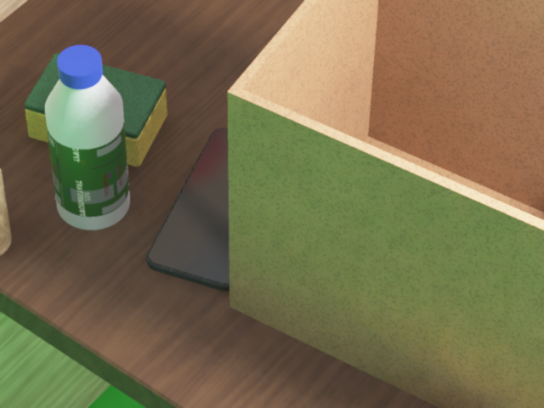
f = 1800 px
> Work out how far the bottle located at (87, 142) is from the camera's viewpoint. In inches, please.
Maybe 49.4 inches.
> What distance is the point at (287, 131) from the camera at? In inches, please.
Around 43.7 inches.
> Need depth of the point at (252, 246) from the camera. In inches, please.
About 47.9 inches.
